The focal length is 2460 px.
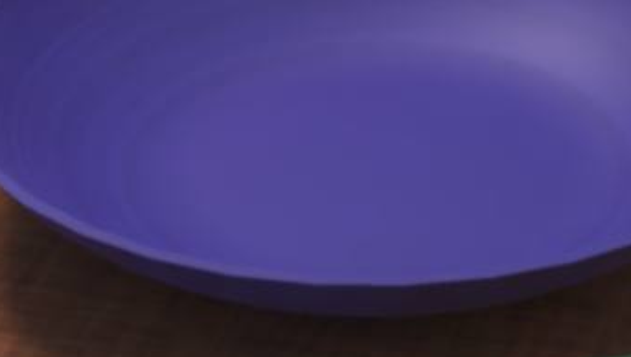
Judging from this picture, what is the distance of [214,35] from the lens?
579 millimetres

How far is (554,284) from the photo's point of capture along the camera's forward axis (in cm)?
45.8

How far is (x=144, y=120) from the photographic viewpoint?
55.3 centimetres

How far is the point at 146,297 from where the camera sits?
0.503m

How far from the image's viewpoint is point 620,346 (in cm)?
48.3

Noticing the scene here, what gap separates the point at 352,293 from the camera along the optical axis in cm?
44.8

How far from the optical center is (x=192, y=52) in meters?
0.574

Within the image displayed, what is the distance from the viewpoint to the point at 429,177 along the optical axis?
21.00 inches
